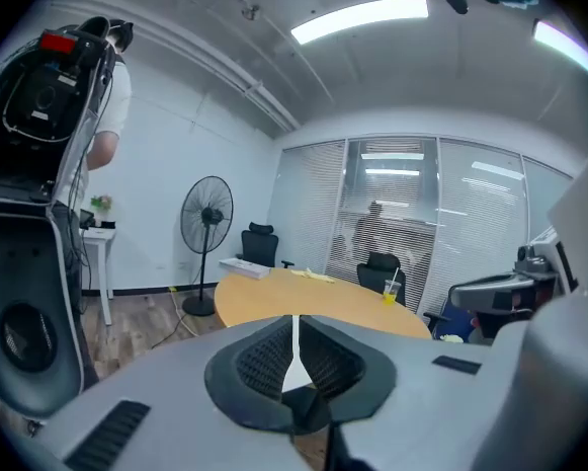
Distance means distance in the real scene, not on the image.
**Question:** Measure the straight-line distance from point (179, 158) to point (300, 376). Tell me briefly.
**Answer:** Looks like 2.16 m.

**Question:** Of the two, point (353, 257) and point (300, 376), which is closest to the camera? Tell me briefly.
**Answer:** Point (300, 376), I think.

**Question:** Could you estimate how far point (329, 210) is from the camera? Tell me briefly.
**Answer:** Around 1.83 m.

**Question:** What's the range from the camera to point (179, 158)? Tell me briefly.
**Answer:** 1.43 m from the camera.

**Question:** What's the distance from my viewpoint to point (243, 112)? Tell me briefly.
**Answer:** Somewhere near 1.94 m.

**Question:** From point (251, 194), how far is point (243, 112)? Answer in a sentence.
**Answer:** I'd say 1.32 m.

